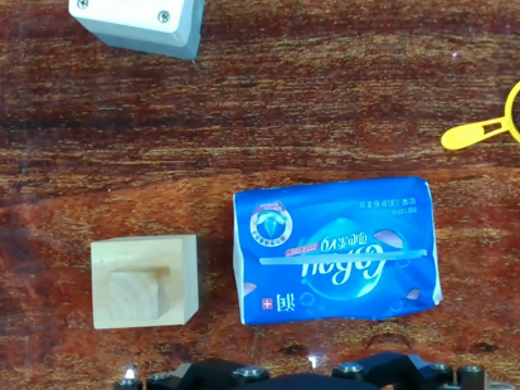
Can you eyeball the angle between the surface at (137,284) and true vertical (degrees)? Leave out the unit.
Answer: 78
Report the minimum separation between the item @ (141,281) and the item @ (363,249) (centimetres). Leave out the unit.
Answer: 3.2
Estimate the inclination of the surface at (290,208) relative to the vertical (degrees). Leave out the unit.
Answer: 76
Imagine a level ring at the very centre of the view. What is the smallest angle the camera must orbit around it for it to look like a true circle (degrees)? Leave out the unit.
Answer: 4
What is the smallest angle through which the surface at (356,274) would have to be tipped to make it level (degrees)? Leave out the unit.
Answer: 9
